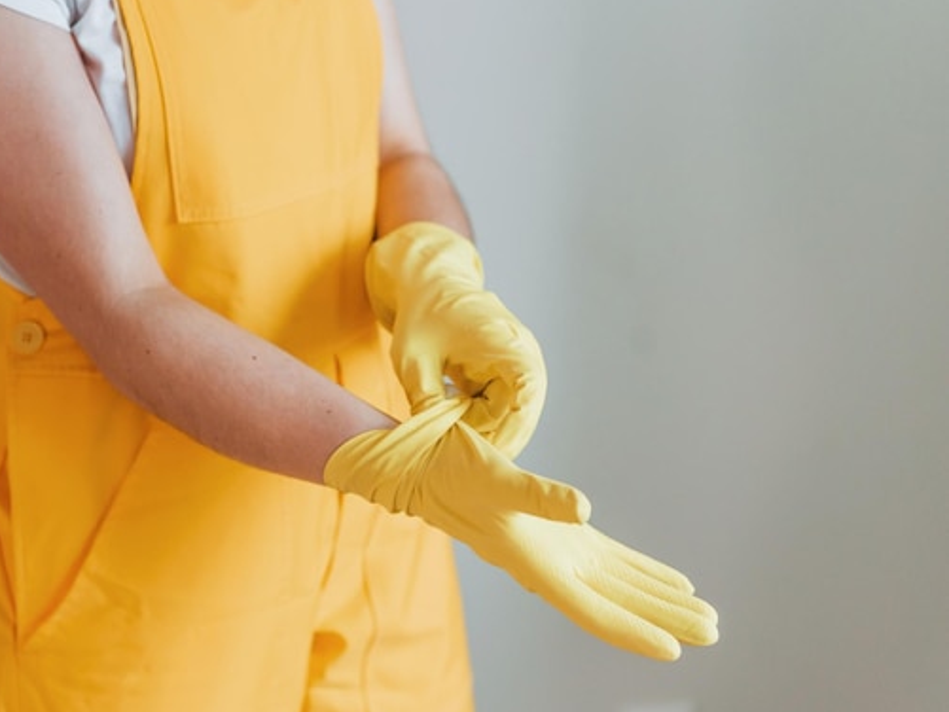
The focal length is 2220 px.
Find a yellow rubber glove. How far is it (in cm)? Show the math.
Position in the image: (525, 529)
Edge pixels: (362, 434), (711, 642)
Apparent span = sqrt((711 - 362)**2 + (642 - 434)**2) = 406 px
True span ~ 24.0 cm
Depth = focal length * true span / apparent span = 2220 * 24.0 / 406 = 131.2 cm
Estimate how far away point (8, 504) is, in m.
1.50
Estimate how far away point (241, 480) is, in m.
1.46
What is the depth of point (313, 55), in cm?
148.0
